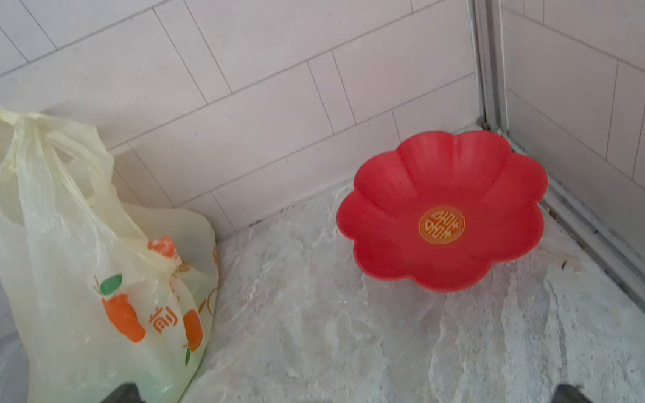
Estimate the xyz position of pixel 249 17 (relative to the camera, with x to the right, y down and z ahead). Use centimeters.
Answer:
(-9.2, -21.9, 51.1)

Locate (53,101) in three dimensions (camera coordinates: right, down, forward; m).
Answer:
(-0.335, -0.119, 0.524)

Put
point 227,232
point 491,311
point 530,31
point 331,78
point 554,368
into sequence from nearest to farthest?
1. point 554,368
2. point 491,311
3. point 530,31
4. point 331,78
5. point 227,232

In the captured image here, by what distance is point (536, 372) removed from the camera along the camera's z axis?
38.4 centimetres

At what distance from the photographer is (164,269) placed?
1.535ft

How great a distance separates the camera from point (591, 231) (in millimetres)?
484

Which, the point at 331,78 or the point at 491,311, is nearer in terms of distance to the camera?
the point at 491,311

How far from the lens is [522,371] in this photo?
0.388m

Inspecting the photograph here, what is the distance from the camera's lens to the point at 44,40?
1.589 ft

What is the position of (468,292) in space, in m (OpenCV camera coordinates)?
(0.165, 0.094, 0.461)

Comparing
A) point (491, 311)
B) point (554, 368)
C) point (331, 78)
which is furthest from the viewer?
point (331, 78)

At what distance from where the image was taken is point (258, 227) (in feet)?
2.175

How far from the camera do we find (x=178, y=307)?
48.6cm

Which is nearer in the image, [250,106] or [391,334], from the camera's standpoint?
[391,334]

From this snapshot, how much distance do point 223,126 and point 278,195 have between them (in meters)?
0.140

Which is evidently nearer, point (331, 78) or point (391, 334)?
point (391, 334)

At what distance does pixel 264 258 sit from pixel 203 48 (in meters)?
0.283

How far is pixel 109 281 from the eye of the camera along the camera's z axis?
452 millimetres

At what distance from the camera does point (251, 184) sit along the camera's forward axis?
64.9cm

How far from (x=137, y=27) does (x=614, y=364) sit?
0.601 metres

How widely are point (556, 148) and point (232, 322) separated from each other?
1.587ft

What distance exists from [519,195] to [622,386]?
0.667 ft

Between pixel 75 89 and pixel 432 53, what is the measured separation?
0.481 metres
